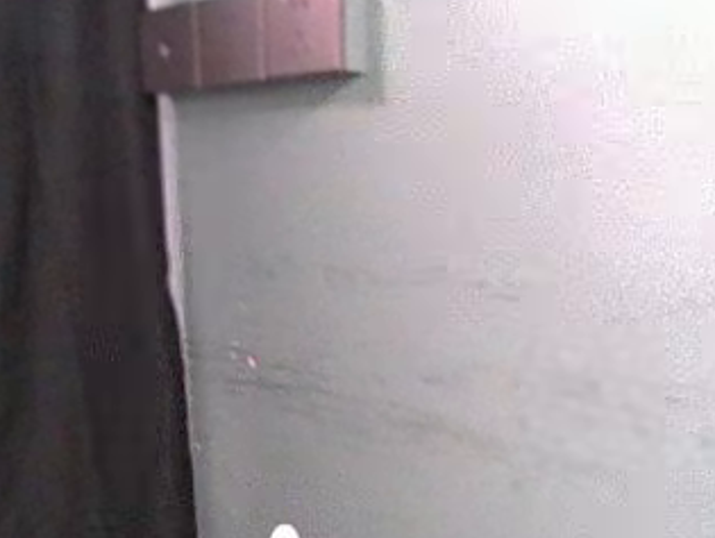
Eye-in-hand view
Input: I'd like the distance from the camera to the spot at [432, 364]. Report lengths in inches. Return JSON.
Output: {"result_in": 33.1}
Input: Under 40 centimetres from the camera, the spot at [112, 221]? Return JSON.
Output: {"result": false}
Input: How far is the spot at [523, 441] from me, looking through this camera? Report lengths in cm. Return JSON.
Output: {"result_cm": 79.9}
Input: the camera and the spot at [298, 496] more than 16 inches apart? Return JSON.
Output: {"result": true}
